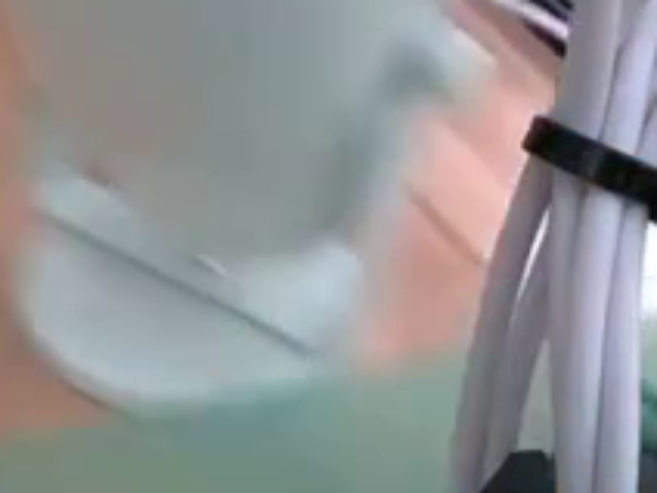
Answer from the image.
**Question:** Range to the point at (565, 206)?
**Answer:** around 0.092 m

**Question:** Please tell me the depth of the point at (212, 280) as seen from the camera.
**Answer:** around 0.315 m

**Question:** Depth of the point at (565, 159) from the viewer?
**Answer:** around 0.091 m

**Question:** From this vantage point, how far off is the point at (481, 274)?
**Answer:** around 0.364 m

**Question:** Depth comparison between the point at (13, 175) and the point at (345, 38): which is farther?
**Answer:** the point at (13, 175)

**Question:** What is the depth value of the point at (596, 57)?
**Answer:** around 0.092 m

**Question:** How much distance lies between the point at (13, 175) and the point at (565, 206), point to point?
**Answer:** around 0.302 m

**Question:** Could you work out the distance between the point at (565, 159) and the point at (345, 38)?
**Answer:** around 0.137 m

